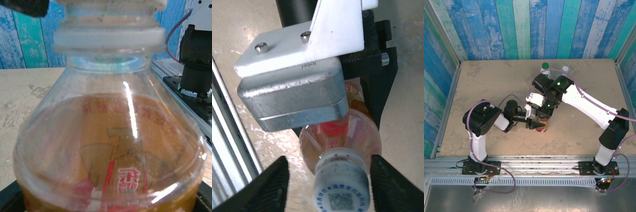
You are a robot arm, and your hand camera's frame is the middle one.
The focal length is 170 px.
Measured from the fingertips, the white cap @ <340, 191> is 15 millimeters away.
